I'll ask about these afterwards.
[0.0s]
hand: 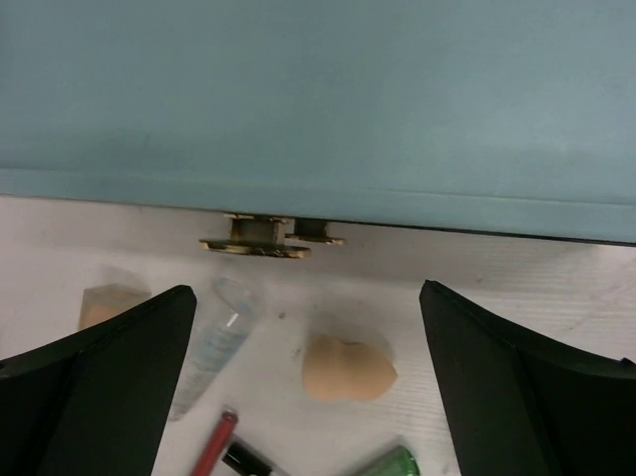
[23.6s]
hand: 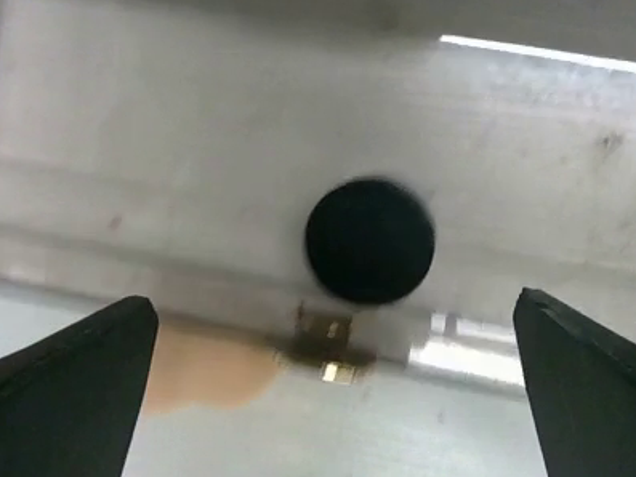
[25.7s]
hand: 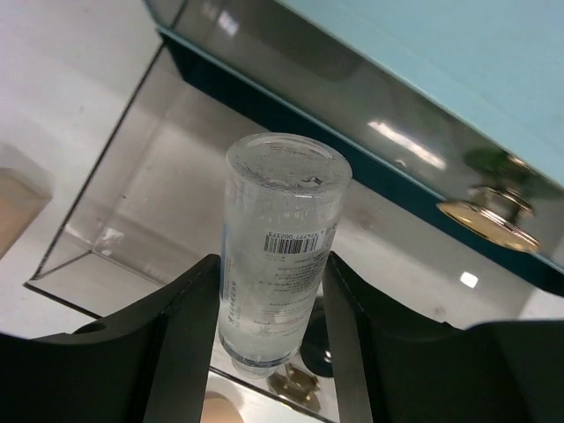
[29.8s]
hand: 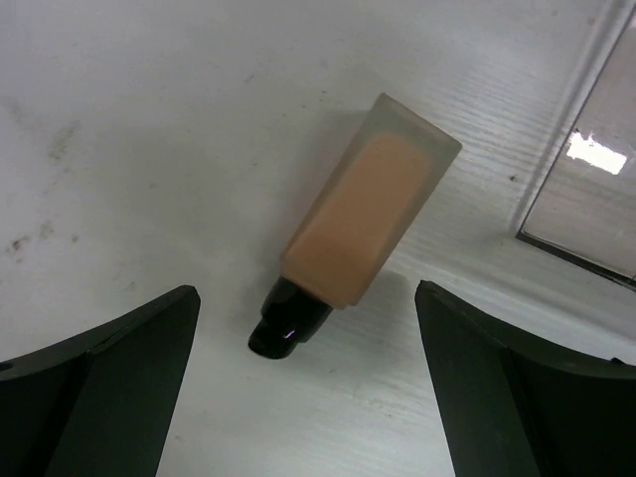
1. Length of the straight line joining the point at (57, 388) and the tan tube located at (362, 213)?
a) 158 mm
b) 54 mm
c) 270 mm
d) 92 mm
d)
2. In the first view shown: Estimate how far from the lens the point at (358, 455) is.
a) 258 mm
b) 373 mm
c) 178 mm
a)
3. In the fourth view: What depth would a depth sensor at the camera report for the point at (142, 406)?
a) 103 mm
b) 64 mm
a)
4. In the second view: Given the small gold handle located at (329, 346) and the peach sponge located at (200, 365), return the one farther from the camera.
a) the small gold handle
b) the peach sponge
b)
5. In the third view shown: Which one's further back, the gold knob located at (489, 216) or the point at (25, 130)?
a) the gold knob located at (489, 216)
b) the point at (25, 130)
b)
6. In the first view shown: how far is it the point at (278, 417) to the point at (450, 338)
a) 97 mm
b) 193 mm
b)
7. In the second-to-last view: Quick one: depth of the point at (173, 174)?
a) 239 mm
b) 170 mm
a)
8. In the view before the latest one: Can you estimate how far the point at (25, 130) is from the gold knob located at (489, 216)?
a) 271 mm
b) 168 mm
a)
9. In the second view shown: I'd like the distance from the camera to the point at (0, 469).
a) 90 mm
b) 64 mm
a)
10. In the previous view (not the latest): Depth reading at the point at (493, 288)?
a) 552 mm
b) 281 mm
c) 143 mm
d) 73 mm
b)
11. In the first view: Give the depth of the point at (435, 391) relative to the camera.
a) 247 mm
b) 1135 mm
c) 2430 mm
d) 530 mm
a)
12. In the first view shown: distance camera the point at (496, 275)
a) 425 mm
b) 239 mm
b)
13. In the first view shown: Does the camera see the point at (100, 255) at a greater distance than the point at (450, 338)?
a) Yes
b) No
a)
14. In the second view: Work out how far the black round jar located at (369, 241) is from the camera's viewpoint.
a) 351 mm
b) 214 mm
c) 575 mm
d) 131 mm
b)
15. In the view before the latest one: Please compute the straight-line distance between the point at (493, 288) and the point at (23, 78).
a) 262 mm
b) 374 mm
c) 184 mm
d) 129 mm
b)
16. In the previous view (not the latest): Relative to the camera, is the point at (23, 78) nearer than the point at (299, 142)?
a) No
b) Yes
a)
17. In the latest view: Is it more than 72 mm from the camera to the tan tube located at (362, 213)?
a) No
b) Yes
b)
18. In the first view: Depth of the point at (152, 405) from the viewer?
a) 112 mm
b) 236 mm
a)
